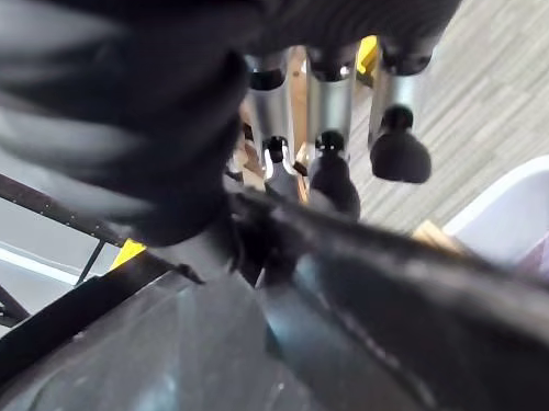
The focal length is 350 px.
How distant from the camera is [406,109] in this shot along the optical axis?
121mm

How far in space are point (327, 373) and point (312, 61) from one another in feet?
0.29

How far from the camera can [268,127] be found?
0.443 ft

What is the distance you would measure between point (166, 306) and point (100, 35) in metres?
0.10

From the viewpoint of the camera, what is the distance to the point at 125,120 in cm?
5.4

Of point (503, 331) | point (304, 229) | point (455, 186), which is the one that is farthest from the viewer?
point (455, 186)

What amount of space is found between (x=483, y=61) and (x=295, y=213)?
1291 millimetres

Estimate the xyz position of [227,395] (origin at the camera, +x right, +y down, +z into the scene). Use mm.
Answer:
(-13, 53, 95)

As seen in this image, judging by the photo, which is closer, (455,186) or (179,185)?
(179,185)

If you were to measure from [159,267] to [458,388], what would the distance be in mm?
113

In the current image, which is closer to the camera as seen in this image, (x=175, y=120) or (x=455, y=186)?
(x=175, y=120)

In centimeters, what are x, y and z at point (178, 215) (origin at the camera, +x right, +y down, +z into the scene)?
(-2.1, 0.2, 7.5)

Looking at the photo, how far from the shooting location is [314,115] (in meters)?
0.13

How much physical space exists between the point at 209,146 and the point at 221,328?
0.213ft

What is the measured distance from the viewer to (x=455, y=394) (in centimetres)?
6.7

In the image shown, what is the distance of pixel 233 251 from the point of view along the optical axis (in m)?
0.10

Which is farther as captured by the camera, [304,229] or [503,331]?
[304,229]

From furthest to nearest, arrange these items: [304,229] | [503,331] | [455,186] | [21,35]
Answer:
[455,186] > [304,229] > [503,331] > [21,35]

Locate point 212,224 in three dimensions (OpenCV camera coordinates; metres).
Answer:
(-0.015, 0.005, 0.085)

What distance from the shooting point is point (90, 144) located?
0.06m

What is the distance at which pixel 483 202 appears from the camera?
0.928ft

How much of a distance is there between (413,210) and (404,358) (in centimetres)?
102.2

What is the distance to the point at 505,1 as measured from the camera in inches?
46.68
